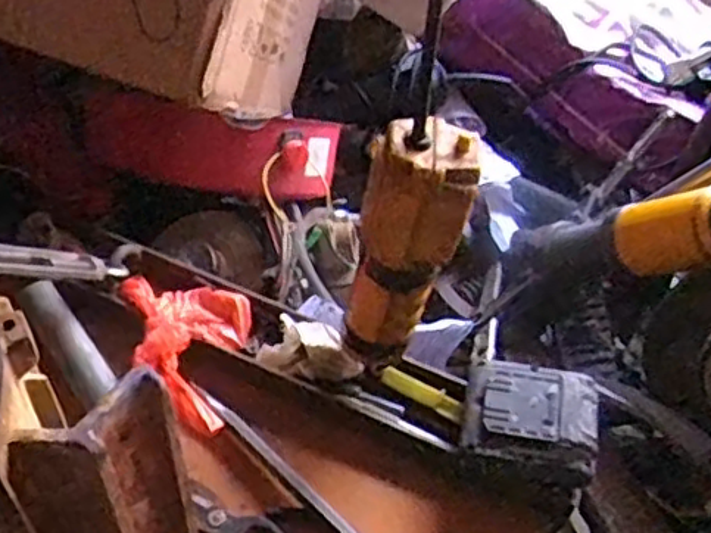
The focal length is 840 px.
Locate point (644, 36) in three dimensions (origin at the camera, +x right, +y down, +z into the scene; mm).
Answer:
(359, -287, 1057)

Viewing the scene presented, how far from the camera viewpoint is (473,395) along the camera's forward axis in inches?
24.25

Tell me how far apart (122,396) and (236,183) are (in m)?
0.38

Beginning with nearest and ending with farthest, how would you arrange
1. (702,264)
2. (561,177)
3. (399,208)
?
(399,208), (702,264), (561,177)

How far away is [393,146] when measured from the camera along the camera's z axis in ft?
1.62

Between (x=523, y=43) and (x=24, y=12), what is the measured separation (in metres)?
0.56

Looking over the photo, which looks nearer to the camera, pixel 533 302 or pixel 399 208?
pixel 399 208

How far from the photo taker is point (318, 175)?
80.2 centimetres

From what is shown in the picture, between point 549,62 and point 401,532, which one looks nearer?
point 401,532

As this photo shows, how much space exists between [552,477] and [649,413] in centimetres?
27.8

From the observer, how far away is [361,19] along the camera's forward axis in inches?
39.37

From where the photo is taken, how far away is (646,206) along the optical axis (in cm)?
76.3

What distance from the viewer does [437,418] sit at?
2.156 ft

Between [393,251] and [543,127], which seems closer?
[393,251]

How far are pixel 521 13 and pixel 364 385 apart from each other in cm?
53.3

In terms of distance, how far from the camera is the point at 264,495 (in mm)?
619

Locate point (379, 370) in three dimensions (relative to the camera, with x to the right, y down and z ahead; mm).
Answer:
(19, 83, 676)

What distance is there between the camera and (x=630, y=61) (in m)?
1.00

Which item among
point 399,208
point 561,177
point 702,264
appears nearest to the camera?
point 399,208

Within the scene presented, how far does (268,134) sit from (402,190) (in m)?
0.30

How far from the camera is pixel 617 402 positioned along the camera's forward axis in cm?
83.8

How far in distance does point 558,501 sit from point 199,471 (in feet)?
0.86

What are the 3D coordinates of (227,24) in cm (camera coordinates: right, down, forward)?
(-10.6, -20.0, 68.9)
